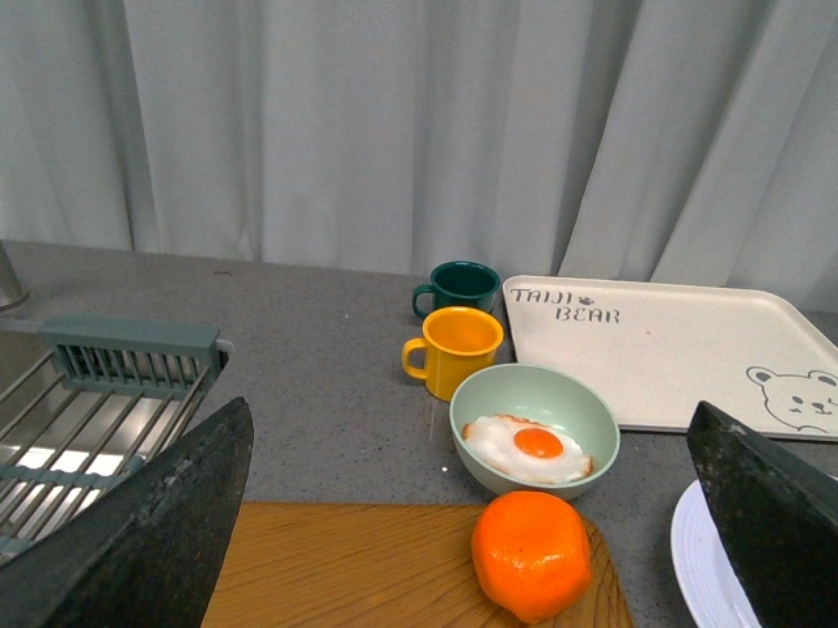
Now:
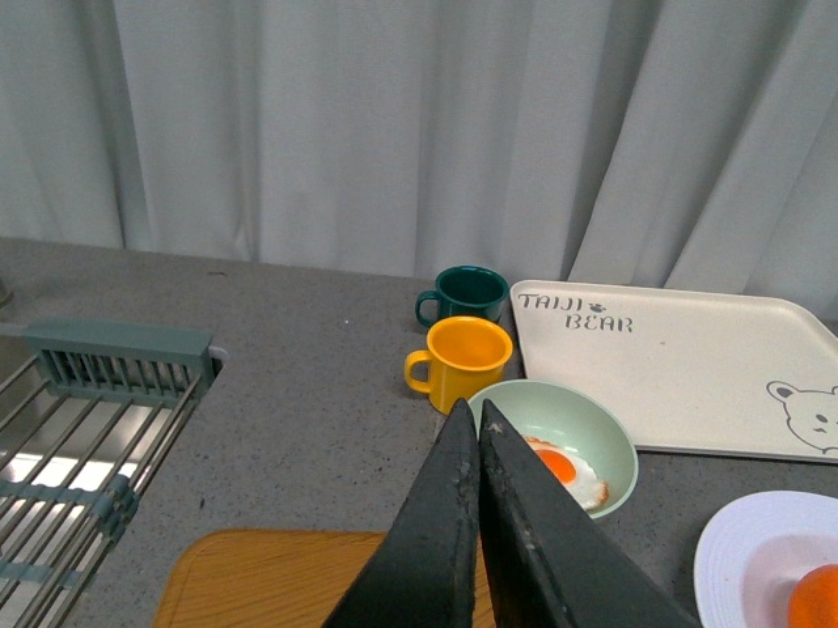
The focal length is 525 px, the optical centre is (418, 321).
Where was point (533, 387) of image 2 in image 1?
[523, 371]
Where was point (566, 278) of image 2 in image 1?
[556, 273]
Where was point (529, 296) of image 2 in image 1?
[521, 290]
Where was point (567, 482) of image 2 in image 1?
[554, 457]
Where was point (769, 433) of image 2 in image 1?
[747, 413]
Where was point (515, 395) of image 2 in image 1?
[505, 378]
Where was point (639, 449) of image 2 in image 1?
[624, 428]
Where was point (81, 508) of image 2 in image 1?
[97, 491]
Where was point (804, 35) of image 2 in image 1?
[771, 41]
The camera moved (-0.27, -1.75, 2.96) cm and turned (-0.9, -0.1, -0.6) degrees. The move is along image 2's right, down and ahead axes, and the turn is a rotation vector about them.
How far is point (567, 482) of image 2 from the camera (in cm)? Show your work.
Match in image 1: (554, 457)
Lens distortion: small
With the camera's turn undone = (554, 457) rotated by (0.9, 0.1, 0.6) degrees = (553, 450)
Disparity in y = 450 - 482 = -32 px
Pixels from centre = 450 - 321 = 129 px
Depth = (focal length * move down - pixels from centre * move ahead) / disparity = (525 * (-1.75) - 129 * 2.96) / (-32) = (-918.75 - 381.84) / (-32) = -1300.59 / (-32) = 40.6 cm
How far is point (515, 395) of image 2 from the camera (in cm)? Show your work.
Match in image 1: (505, 378)
Lens distortion: small
With the camera's turn undone = (505, 378) rotated by (0.9, 0.1, 0.6) degrees = (505, 371)
Disparity in y = 371 - 395 = -24 px
Pixels from centre = 371 - 321 = 50 px
Depth = (focal length * move down - pixels from centre * move ahead) / disparity = (525 * (-1.75) - 50 * 2.96) / (-24) = (-918.75 - 148) / (-24) = -1066.75 / (-24) = 44.4 cm
